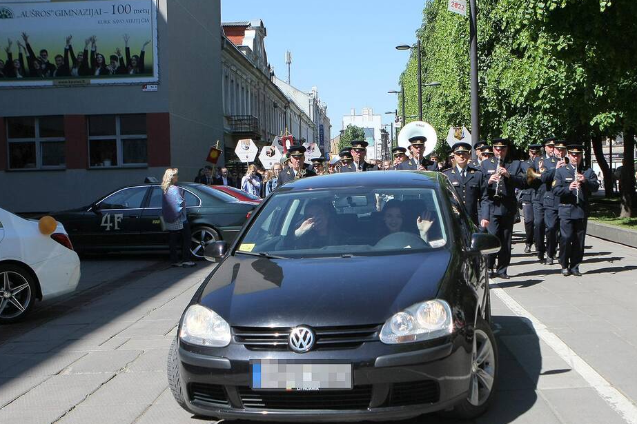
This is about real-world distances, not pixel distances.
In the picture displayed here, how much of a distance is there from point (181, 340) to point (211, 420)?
641 millimetres

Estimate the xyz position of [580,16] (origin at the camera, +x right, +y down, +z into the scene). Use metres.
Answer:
(5.15, -3.85, 16.42)

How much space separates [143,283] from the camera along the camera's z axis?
12.3 meters

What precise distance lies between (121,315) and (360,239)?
4645 mm

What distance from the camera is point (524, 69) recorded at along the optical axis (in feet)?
77.8

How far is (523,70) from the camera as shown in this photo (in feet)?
78.5

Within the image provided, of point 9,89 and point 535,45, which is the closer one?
point 535,45

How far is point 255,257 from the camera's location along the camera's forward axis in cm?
548

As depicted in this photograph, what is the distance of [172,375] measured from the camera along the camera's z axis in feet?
15.8

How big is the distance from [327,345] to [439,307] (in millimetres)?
659

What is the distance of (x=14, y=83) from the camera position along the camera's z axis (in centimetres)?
2780

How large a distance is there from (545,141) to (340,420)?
960 centimetres

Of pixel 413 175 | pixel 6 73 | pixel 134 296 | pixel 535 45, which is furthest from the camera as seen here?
pixel 6 73

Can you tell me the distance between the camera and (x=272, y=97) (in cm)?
6769

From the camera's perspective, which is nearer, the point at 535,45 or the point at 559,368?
the point at 559,368

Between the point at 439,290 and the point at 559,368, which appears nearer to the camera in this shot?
the point at 439,290

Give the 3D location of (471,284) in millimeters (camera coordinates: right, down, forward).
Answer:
(931, 440, 5081)

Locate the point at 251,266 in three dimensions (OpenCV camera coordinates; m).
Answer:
(-0.42, 0.34, 5.24)

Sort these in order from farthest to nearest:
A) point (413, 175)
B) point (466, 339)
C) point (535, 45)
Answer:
1. point (535, 45)
2. point (413, 175)
3. point (466, 339)

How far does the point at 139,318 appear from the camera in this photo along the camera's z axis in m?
9.05

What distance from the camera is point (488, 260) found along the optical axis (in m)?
11.3

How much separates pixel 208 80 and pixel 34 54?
9.81m

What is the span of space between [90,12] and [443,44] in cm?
2157
